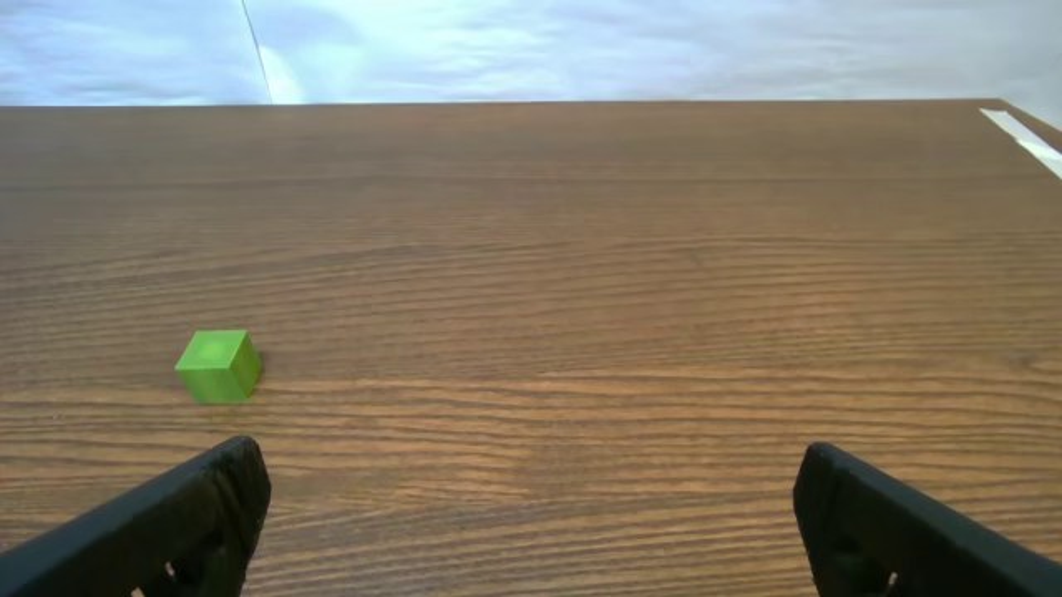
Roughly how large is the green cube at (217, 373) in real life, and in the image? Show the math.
Actual size ≈ 3.8 cm
Edges: (216, 330), (219, 403)
Size in the image = sqrt((219 - 216)^2 + (403 - 330)^2) = 73 px
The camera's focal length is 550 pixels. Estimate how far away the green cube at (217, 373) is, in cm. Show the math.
Depth = focal length * actual size / size in the image = 550 * 3.8 / 73 = 28.6 cm
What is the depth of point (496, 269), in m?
0.36
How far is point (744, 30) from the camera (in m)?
0.55
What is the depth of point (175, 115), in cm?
54.9
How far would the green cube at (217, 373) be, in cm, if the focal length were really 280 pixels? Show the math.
Depth = focal length * actual size / size in the image = 280 * 3.8 / 73 = 14.6 cm
